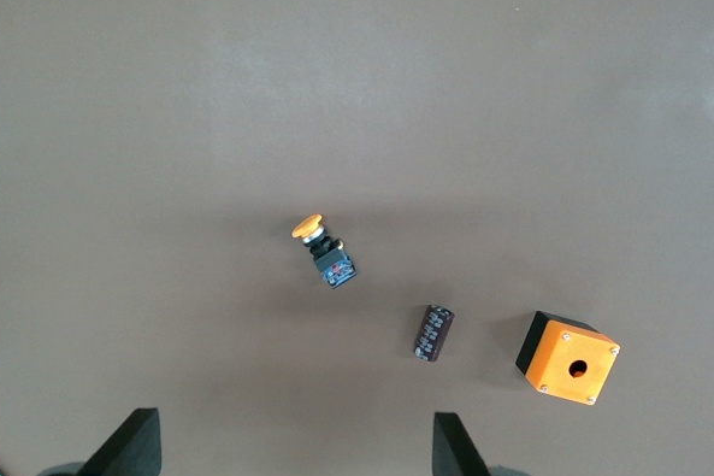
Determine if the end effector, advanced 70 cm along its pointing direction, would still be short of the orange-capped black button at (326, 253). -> no
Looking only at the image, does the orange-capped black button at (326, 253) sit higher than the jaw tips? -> yes
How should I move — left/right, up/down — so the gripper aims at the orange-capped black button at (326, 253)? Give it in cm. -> right: 0.9 cm, then up: 1.8 cm
